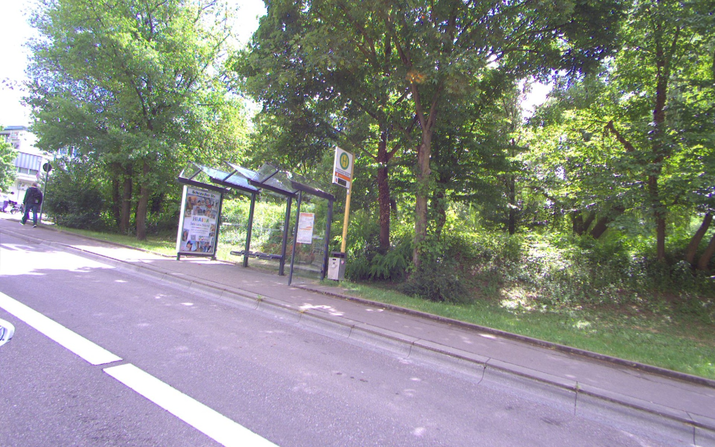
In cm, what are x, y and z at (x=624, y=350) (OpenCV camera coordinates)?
(442, 187, 613)

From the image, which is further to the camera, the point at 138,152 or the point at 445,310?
the point at 138,152

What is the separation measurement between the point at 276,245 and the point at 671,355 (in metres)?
13.7

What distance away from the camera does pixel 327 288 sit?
8862 millimetres

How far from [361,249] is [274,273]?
3.38m

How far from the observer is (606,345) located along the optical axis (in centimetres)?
631

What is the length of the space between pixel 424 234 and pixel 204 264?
6.52 metres

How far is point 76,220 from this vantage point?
1861 centimetres

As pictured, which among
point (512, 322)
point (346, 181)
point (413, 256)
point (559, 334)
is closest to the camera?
point (559, 334)

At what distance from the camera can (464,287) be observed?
9.94 m

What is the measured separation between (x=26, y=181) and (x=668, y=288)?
6747 cm

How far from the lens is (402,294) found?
9.61m

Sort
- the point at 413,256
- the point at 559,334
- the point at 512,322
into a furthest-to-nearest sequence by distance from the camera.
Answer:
the point at 413,256 → the point at 512,322 → the point at 559,334

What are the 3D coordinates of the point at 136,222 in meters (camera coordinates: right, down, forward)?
(-11.94, -0.56, 19.71)

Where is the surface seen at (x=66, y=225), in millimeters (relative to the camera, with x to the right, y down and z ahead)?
(-15159, -399, 18997)

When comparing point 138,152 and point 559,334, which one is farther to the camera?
point 138,152

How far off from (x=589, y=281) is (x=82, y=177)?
22.5 meters

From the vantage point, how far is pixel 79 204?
60.1 feet

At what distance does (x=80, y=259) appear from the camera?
979 centimetres

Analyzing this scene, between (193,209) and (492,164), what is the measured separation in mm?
9385

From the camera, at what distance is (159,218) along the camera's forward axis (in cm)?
2375

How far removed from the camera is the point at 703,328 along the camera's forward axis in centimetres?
845
